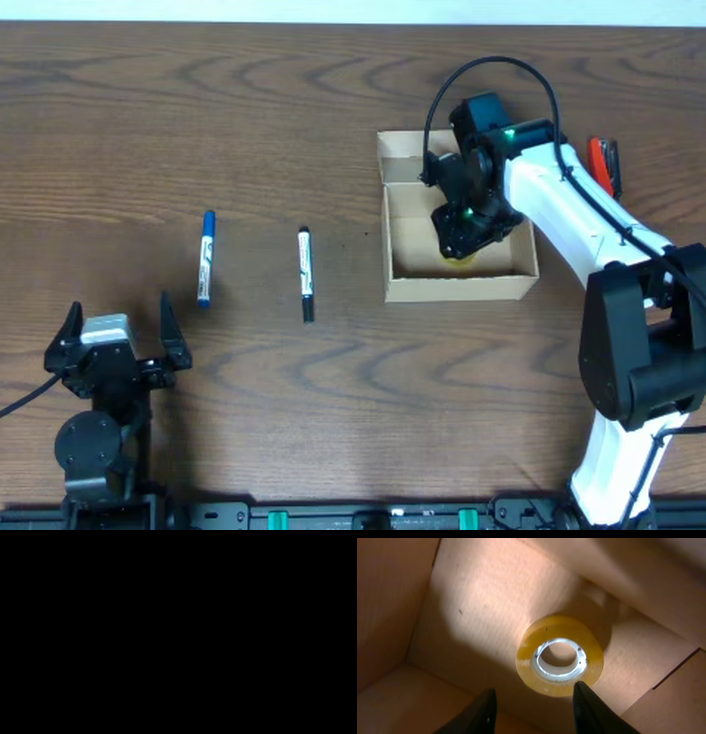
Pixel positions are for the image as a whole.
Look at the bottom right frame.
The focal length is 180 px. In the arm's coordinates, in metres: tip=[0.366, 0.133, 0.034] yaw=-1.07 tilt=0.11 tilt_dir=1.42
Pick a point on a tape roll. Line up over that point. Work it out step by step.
Tape roll: pixel (560, 654)
Going straight down, the gripper lands at: (533, 671)
Gap right in the picture ~ 0.019 m
Gap up in the picture ~ 0.006 m
Picture right, in the arm's axes = (cos(yaw), sin(yaw)) = (cos(-1.07), sin(-1.07)) = (0.480, -0.877)
Picture up, in the arm's axes = (-sin(yaw), cos(yaw)) = (0.877, 0.480)
Move = gap right * picture right + gap up * picture up = 0.019 * (0.480, -0.877) + 0.006 * (0.877, 0.480) = (0.014, -0.014) m
Target = tip + move = (0.366, 0.133) + (0.014, -0.014) = (0.380, 0.119) m
Distance to move = sqrt(0.014**2 + (-0.014)**2) = 0.01980 m
Lined up already (within 0.02 m)? 0.01980 < 0.02, so yes
